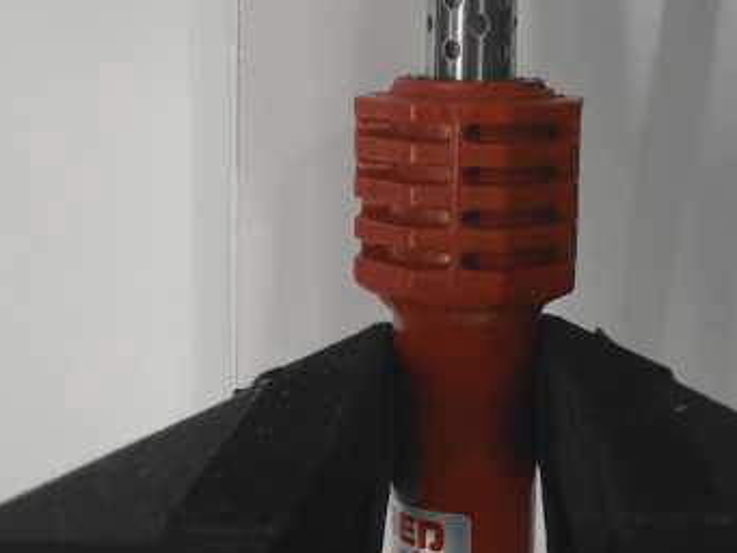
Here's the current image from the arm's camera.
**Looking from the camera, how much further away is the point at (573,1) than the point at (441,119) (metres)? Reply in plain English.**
Subtracting the depth of the point at (441,119) from that of the point at (573,1) gives 0.060 metres.

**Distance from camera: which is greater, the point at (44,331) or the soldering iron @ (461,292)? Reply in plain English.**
Of the two, the point at (44,331) and the soldering iron @ (461,292), the farther is the point at (44,331).

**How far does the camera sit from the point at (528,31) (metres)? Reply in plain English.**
In this image, the depth of the point at (528,31) is roughly 0.203 metres.

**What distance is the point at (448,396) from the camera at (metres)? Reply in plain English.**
The camera's distance to the point at (448,396) comes out to 0.153 metres.

